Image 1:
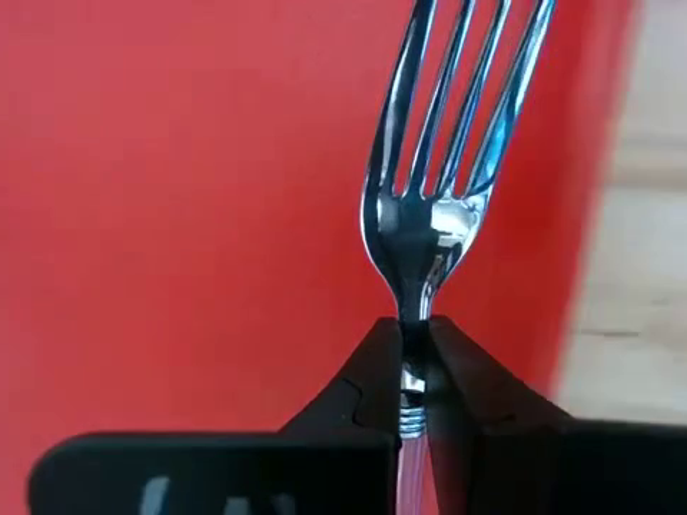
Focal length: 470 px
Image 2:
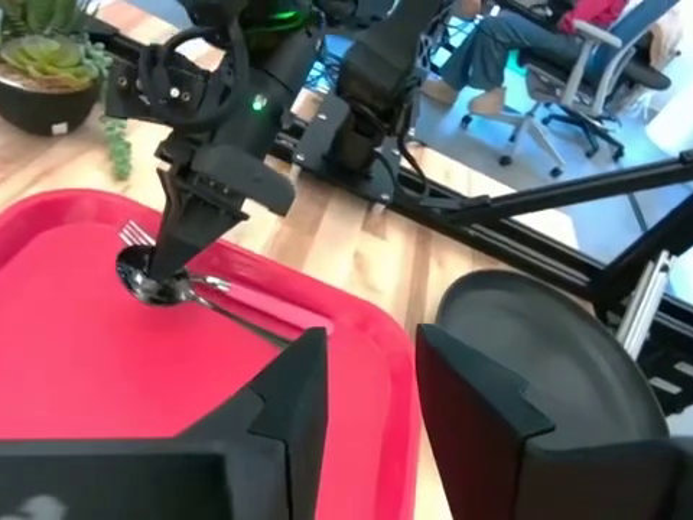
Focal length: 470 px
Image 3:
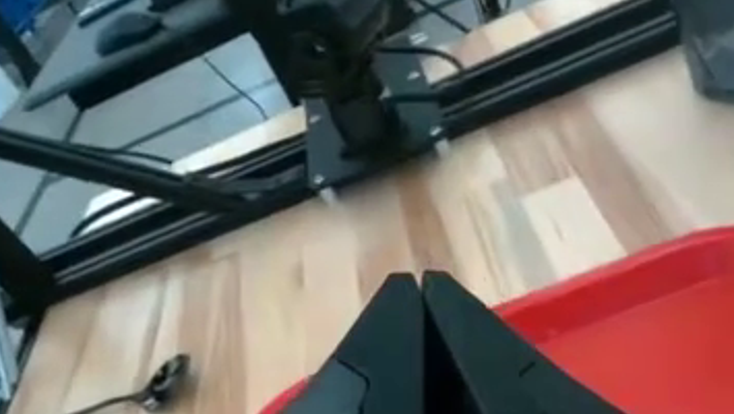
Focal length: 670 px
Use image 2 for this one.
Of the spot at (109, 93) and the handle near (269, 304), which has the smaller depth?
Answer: spot at (109, 93)
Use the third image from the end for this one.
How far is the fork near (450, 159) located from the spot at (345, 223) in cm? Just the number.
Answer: 4.8
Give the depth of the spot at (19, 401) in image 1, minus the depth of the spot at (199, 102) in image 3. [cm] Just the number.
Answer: -268.2
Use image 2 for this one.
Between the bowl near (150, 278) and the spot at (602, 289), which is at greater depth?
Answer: spot at (602, 289)
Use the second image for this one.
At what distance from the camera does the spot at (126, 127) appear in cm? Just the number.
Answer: 48.3
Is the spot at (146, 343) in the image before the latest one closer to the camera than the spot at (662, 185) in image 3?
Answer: yes
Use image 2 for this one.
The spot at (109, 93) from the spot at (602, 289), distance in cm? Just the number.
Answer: 57.3
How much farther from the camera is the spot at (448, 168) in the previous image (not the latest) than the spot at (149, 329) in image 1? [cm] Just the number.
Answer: 52.5
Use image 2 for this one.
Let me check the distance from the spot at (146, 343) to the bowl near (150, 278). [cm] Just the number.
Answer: 5.5
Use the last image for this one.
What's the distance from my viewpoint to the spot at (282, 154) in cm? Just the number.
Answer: 65.6
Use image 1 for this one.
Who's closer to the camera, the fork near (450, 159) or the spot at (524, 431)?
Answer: spot at (524, 431)
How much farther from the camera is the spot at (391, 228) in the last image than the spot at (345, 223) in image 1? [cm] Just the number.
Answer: 38.5
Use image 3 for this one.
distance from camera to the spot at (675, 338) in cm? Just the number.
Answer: 36.0
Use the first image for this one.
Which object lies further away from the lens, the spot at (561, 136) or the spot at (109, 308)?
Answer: spot at (109, 308)
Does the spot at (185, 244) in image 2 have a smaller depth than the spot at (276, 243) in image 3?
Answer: yes
